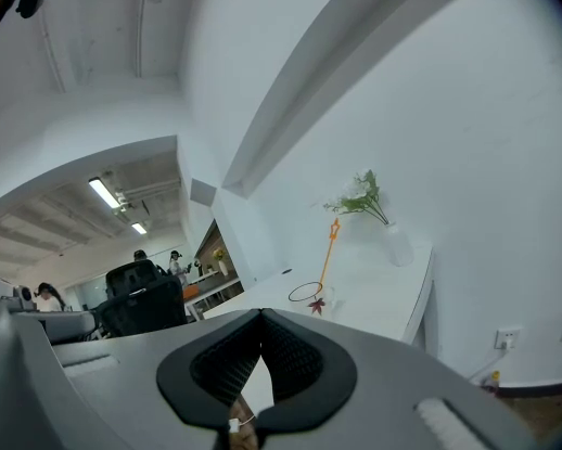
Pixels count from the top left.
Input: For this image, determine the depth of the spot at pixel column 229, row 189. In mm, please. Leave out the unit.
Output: 1208
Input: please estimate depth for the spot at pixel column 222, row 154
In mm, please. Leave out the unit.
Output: 972
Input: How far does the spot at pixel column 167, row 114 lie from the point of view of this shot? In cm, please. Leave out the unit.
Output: 117.7
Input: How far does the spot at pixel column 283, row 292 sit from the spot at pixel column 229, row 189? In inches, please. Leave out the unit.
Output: 35.2
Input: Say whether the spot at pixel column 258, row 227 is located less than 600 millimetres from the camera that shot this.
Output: No.
